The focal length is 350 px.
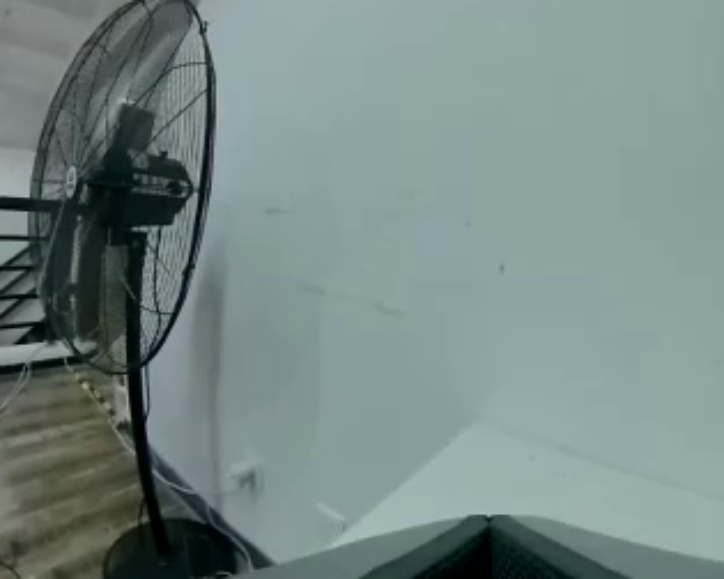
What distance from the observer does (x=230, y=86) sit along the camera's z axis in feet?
3.396

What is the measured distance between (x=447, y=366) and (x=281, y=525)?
2.151ft

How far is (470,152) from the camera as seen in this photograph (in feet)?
1.796

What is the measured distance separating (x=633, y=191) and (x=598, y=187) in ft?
0.165

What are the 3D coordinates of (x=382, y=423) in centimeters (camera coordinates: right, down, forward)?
(3.0, 24.7, 61.8)

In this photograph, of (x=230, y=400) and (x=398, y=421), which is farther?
(x=230, y=400)

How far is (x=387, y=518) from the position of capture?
0.911 ft

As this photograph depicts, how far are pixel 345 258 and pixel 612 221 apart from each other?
471 millimetres

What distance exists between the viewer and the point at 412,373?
585 millimetres

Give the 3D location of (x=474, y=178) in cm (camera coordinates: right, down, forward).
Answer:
(17.2, -18.5, 53.9)

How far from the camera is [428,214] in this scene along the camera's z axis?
1.923 ft

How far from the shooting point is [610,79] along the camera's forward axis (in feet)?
1.351

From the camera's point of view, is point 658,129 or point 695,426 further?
point 658,129

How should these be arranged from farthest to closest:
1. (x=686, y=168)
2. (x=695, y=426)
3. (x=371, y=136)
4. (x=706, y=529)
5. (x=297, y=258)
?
1. (x=297, y=258)
2. (x=371, y=136)
3. (x=686, y=168)
4. (x=695, y=426)
5. (x=706, y=529)

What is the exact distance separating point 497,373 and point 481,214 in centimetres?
25.3

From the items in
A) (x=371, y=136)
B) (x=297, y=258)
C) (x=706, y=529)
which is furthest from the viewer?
(x=297, y=258)

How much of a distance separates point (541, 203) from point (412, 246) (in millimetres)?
226

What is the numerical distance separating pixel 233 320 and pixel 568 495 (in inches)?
33.16

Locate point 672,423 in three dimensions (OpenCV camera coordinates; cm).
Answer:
(41.1, 17.6, 32.0)

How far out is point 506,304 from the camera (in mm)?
490

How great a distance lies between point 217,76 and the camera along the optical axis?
1102mm

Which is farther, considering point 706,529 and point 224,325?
point 224,325

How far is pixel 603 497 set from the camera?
29.9 cm
